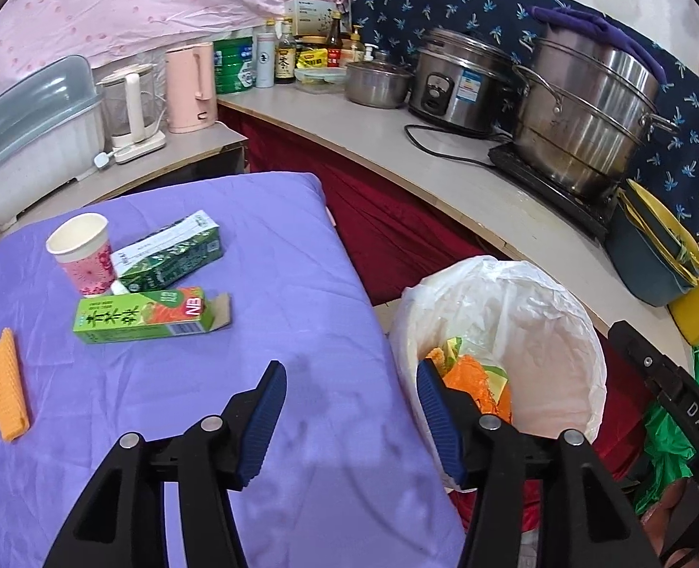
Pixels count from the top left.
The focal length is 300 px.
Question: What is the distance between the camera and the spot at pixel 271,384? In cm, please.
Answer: 10.0 cm

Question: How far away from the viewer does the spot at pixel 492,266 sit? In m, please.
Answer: 0.325 m

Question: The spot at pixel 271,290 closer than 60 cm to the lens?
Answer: yes

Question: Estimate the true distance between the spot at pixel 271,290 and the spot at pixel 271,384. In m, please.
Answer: 0.206 m

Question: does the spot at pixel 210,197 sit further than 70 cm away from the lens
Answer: no

